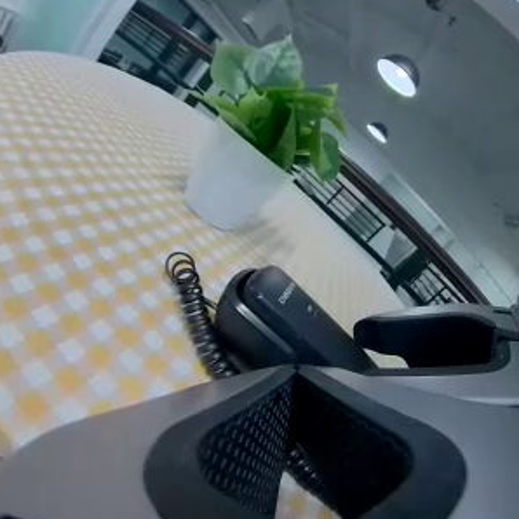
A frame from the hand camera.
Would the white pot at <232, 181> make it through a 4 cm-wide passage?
No.

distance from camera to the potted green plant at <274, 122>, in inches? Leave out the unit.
8.9

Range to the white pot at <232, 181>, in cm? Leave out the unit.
25.2

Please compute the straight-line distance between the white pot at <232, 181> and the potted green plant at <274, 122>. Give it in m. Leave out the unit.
0.070

